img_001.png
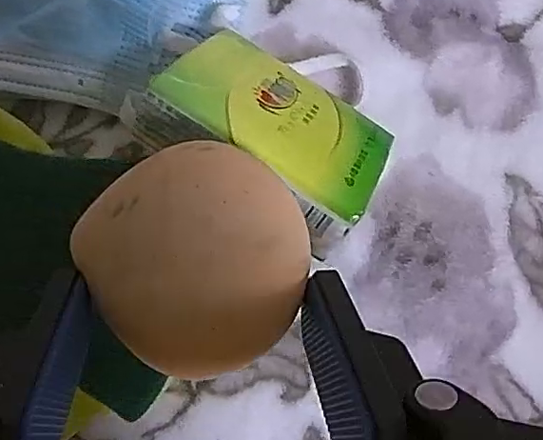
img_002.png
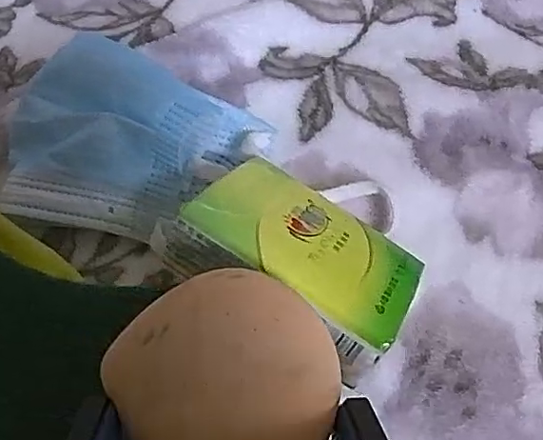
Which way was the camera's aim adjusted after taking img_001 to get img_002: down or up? up
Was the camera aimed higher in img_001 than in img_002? no
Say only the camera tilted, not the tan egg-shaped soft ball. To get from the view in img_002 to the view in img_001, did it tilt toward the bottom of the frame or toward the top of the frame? toward the bottom of the frame
